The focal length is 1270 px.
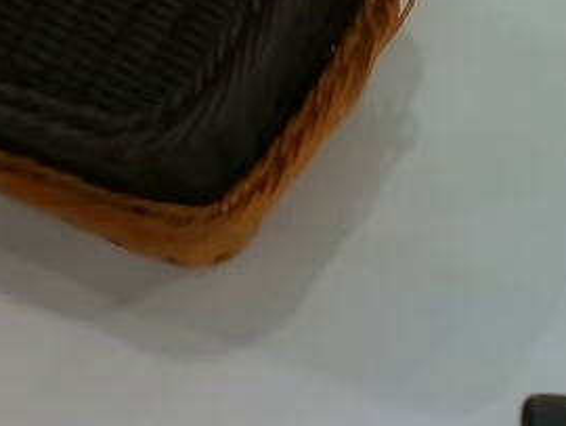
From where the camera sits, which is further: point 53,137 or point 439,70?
point 439,70

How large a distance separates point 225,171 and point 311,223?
0.099 m

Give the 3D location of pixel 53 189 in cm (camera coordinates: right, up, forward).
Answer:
(-8.4, 0.9, 48.5)

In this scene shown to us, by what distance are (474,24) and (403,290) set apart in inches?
5.91

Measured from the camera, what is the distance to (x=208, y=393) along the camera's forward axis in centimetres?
52.9

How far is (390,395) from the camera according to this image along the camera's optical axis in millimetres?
524

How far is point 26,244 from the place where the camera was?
0.567 m

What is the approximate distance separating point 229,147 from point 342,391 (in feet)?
0.401

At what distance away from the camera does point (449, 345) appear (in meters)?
0.533

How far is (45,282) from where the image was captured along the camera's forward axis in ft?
1.830

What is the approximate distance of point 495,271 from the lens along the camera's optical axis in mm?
549

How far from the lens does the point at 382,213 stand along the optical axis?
0.566m

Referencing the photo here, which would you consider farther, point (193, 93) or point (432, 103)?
point (432, 103)

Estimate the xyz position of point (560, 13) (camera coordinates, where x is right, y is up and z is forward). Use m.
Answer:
(0.137, 0.099, 0.617)

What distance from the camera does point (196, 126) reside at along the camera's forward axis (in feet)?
1.375

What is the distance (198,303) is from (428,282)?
9.8cm

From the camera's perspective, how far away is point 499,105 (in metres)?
0.592

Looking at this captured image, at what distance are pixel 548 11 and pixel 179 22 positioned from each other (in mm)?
183

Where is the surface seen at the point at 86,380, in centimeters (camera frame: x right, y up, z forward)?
(-7.8, -6.7, 53.4)

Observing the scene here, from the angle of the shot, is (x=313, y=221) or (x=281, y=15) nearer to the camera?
(x=281, y=15)

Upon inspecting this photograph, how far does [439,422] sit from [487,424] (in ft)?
0.064
